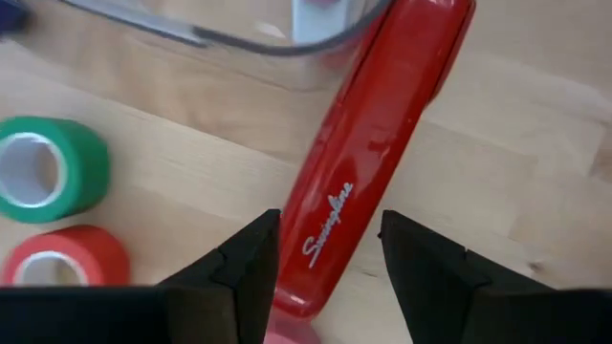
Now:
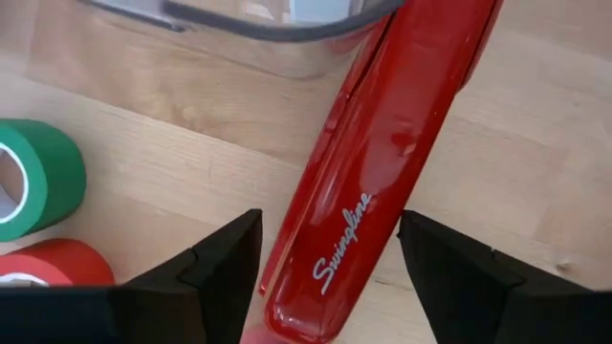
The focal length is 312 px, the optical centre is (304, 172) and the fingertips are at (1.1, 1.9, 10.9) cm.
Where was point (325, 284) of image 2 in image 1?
[312, 259]
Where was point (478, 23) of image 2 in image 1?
[445, 43]
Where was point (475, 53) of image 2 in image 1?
[444, 67]
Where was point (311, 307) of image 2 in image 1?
[300, 279]
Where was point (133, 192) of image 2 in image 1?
[150, 185]
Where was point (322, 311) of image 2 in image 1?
[309, 284]
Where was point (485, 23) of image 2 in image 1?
[452, 42]
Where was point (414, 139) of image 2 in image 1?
[389, 141]
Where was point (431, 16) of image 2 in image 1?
[407, 35]
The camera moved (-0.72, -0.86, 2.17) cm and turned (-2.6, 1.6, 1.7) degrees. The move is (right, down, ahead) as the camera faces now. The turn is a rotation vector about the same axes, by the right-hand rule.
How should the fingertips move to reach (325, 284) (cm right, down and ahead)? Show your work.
In image 1: (312, 259)
Lens distortion: small
Without the rotation = (312, 259) rotated by (2.6, -1.6, -1.7) degrees = (306, 244)
Disparity in y = 244 - 284 = -40 px
Pixels from centre = 244 - 172 = 72 px
Depth = (focal length × move down - pixels from centre × move ahead) / disparity = (312 × (-0.86) - 72 × 2.17) / (-40) = (-268.32 - 156.24) / (-40) = -424.56 / (-40) = 10.6 cm
Right of the camera = (x - centre x) × depth / focal length = (325 - 304) × 10.6 / 312 = 0.7 cm
Down from the camera = (y - centre y) × depth / focal length = (284 - 172) × 10.6 / 312 = 3.8 cm
From the fingertips = (right, down, depth) - fingertips = (0.7, 3.8, 10.6) - (1.1, 1.9, 10.9) = (-0.4, 1.9, -0.3) cm
Between the fingers? maybe
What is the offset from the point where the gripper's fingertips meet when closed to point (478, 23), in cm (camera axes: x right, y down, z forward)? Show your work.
In image 1: (445, 43)
Lens distortion: small
Without the rotation = (445, 43) rotated by (2.6, -1.6, -1.7) degrees = (433, 24)
Disparity in x = 433 - 478 = -45 px
Pixels from centre = 433 - 304 = 129 px
Depth = (focal length × move right - pixels from centre × move ahead) / disparity = (312 × (-0.72) - 129 × 2.17) / (-45) = (-224.64 - 279.93) / (-45) = -504.57 / (-45) = 11.2 cm
Right of the camera = (x - centre x) × depth / focal length = (478 - 304) × 11.2 / 312 = 6.2 cm
Down from the camera = (y - centre y) × depth / focal length = (23 - 172) × 11.2 / 312 = -5.3 cm
From the fingertips = (right, down, depth) - fingertips = (6.2, -5.3, 11.2) - (1.1, 1.9, 10.9) = (5.1, -7.2, 0.3) cm
Between the fingers? no
